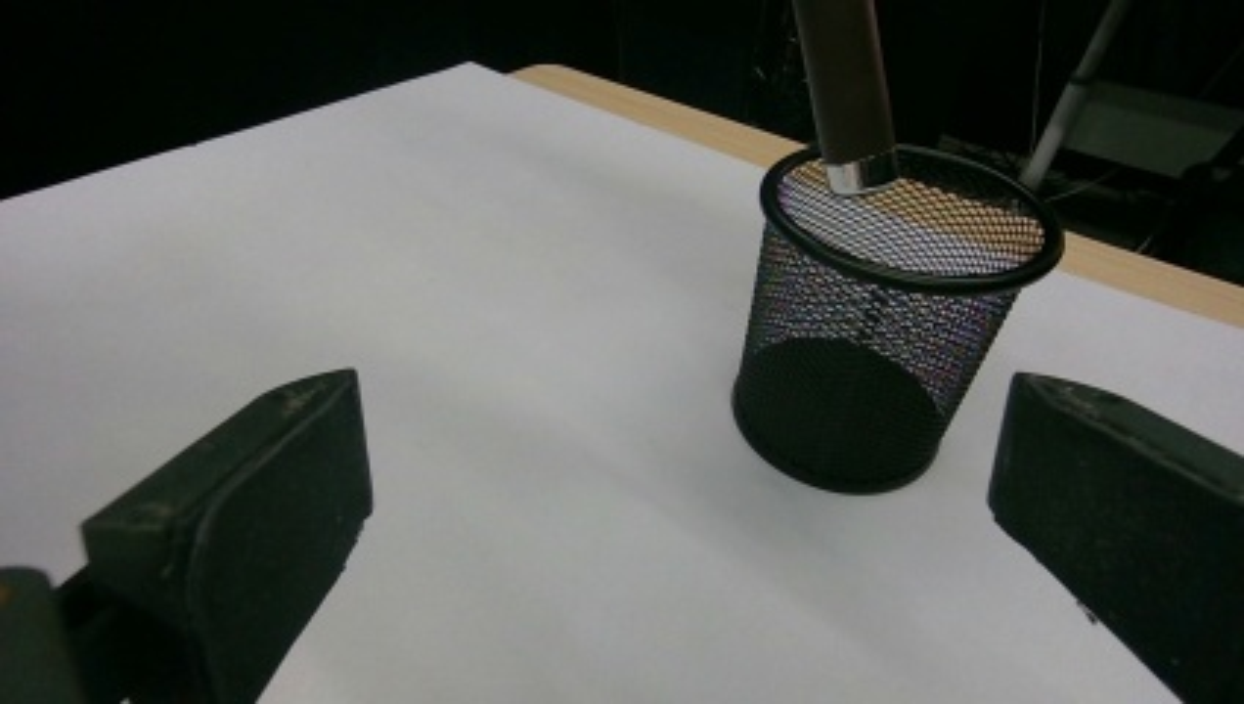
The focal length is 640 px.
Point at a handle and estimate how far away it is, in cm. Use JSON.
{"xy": [849, 80], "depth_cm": 16.2}
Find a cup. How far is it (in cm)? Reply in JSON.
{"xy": [890, 338], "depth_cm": 18.6}
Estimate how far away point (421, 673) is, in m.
0.185
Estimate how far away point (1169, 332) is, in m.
0.306
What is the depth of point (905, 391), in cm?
20.3
